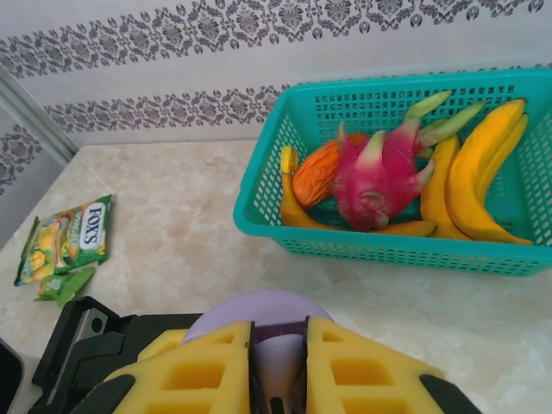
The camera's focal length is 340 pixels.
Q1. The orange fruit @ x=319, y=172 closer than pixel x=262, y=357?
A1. no

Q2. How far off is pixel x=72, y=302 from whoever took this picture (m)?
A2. approx. 0.140 meters

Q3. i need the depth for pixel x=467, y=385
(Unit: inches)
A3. approx. 12.5 inches

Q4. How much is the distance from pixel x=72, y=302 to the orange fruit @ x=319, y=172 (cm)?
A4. approx. 34.8 centimeters

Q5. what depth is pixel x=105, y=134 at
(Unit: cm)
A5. approx. 71.2 centimeters

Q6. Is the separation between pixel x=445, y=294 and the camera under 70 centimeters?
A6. yes

